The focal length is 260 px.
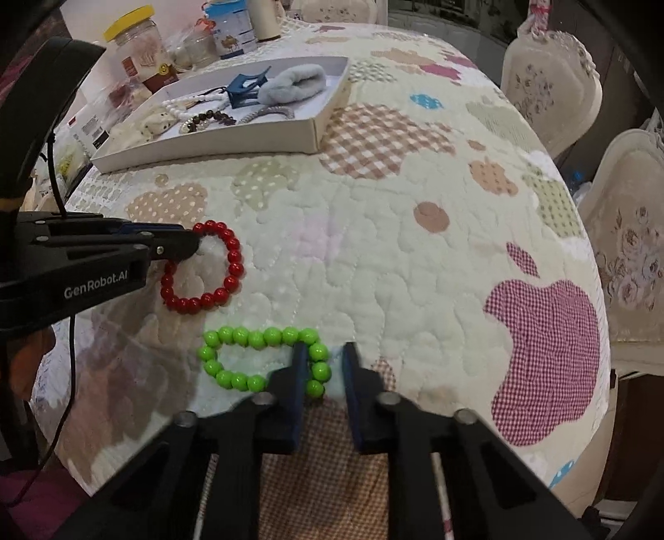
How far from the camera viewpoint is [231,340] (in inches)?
5.23

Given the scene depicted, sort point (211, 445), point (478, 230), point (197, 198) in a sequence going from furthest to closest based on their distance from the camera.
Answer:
point (197, 198) > point (478, 230) > point (211, 445)

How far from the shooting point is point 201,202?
182 mm

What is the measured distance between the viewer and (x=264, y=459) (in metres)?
0.108

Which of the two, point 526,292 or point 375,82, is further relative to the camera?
point 375,82

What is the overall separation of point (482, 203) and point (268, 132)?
177 millimetres

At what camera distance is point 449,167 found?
176 mm

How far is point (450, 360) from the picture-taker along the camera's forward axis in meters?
0.120

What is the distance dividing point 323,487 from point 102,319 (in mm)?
200

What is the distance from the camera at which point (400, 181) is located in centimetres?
17.2

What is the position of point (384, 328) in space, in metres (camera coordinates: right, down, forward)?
(0.034, 0.024, 0.131)

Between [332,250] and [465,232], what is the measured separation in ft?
0.303

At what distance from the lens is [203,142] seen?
0.617 ft

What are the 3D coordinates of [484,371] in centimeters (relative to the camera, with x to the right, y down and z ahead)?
(9.2, 4.9, 11.5)

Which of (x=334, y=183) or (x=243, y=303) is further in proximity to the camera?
(x=334, y=183)

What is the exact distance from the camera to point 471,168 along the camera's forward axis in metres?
0.175

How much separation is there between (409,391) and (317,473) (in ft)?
0.208
